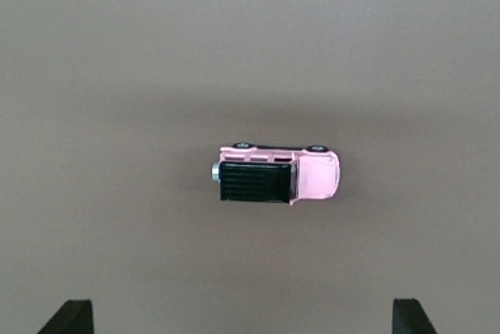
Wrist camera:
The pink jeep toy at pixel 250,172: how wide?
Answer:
6 cm
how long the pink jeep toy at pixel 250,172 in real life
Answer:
13 cm
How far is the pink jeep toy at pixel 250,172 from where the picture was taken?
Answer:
51 cm
